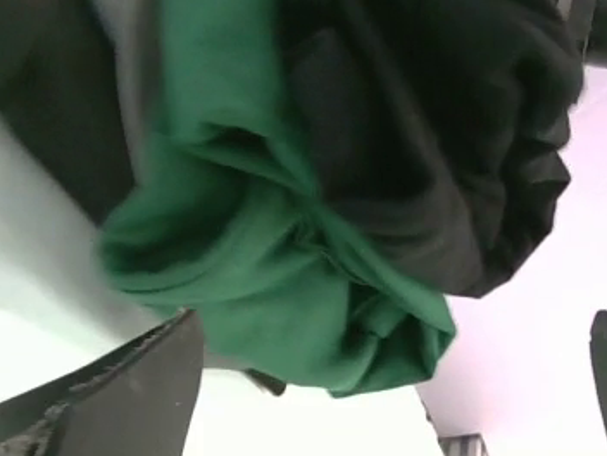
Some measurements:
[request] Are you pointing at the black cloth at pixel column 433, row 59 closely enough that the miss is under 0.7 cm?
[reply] no
